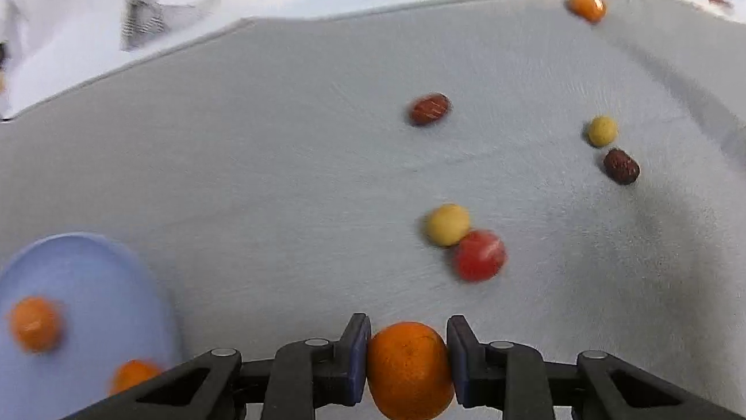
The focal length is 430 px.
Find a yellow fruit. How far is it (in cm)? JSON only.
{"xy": [448, 224], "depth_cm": 26.8}
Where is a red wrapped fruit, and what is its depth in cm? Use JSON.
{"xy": [480, 256], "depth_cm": 25.2}
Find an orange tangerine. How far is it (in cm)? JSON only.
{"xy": [411, 373], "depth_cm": 11.6}
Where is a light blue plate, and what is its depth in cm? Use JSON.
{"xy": [73, 332], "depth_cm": 21.2}
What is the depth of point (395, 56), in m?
0.360
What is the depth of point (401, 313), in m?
0.250
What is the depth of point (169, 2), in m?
0.373
